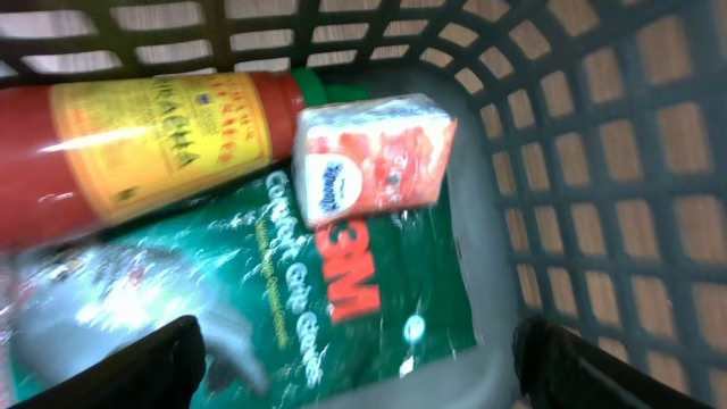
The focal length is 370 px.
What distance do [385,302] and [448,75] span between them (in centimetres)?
14.0

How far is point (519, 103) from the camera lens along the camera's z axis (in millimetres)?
197

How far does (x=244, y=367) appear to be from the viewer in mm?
184

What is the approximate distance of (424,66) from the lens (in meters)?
0.22

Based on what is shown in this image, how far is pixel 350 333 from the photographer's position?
0.20m

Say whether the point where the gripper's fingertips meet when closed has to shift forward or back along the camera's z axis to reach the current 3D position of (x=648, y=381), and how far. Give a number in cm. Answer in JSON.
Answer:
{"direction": "back", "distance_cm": 3.4}

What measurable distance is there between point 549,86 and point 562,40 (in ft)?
0.07

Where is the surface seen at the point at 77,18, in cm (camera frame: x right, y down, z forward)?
(-9.4, -6.1, 12.0)

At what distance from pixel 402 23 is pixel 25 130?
0.16 meters

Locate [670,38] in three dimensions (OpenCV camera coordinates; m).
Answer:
(0.109, -0.060, 0.130)

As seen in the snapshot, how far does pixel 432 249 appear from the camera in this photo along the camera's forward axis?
0.733 feet

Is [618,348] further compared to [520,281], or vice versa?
[520,281]

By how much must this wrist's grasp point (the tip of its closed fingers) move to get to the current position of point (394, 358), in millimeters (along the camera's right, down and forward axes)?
(18, 55, 119)

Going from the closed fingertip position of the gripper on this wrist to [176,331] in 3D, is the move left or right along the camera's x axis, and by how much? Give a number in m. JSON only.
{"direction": "left", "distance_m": 0.042}

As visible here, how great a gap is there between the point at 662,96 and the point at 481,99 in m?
0.10

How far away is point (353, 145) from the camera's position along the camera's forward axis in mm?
160

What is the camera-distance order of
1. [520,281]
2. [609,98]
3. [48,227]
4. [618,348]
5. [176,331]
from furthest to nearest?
[520,281]
[618,348]
[609,98]
[48,227]
[176,331]

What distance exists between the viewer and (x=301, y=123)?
0.16 metres

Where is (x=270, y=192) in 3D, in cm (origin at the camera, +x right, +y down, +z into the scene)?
(-4.9, -0.7, 19.1)

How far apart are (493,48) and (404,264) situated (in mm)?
126

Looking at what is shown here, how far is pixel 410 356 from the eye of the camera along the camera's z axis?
0.22 m

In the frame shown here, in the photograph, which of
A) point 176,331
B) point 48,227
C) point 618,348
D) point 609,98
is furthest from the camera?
point 618,348

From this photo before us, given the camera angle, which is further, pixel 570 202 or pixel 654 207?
pixel 570 202

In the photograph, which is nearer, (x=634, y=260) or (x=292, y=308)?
(x=634, y=260)

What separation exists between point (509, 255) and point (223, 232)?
169 millimetres

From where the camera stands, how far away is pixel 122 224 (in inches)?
6.76

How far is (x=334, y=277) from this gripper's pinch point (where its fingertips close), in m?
0.11
